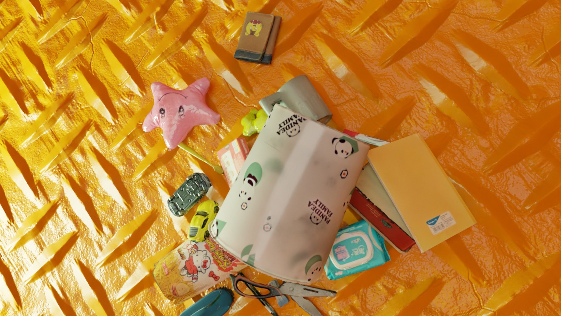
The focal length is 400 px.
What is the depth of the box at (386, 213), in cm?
76.6
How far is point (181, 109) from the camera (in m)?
0.884
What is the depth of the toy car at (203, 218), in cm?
88.2
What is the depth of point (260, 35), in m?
0.904
